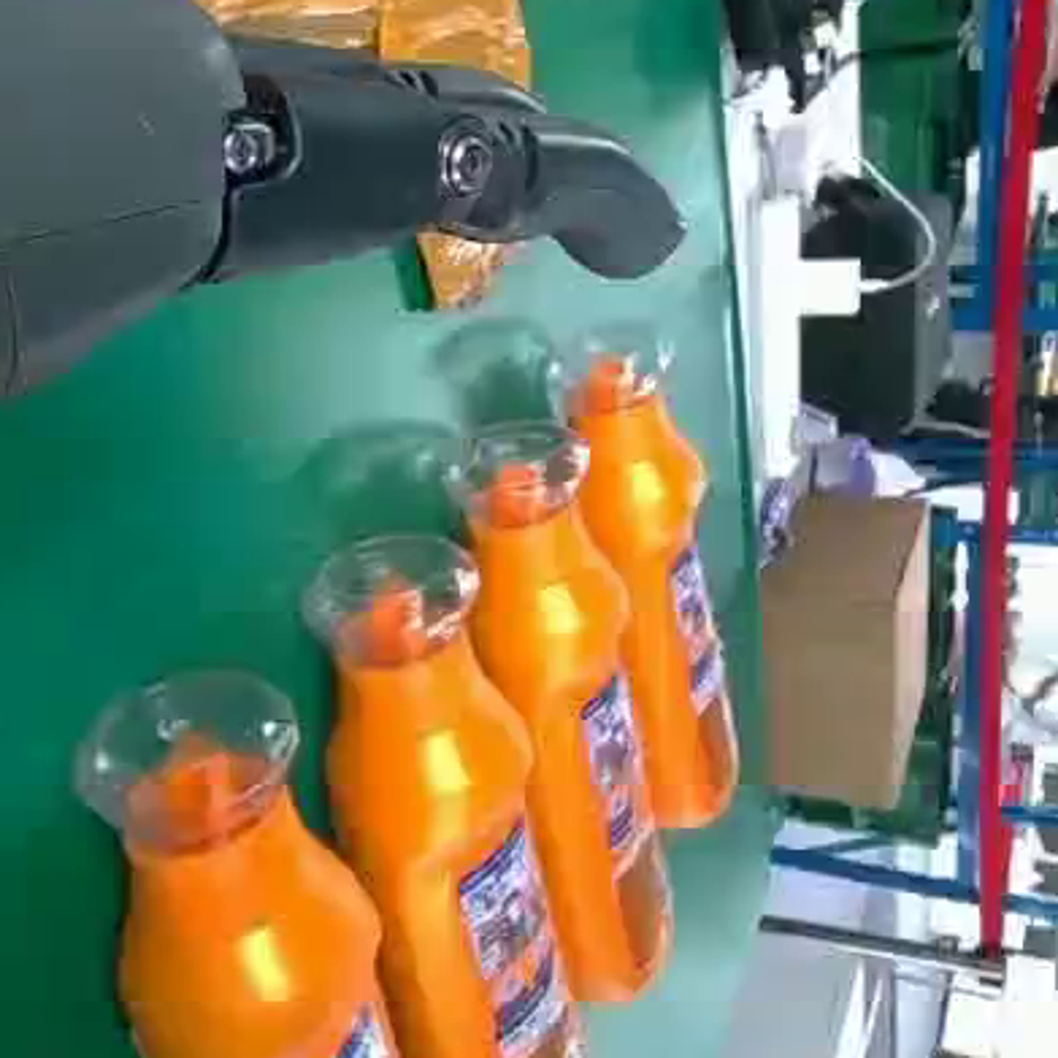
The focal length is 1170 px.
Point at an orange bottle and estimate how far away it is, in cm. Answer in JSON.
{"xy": [650, 483], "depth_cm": 53.0}
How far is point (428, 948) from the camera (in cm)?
39.6
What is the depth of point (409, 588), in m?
0.384
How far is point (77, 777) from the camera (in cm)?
31.0
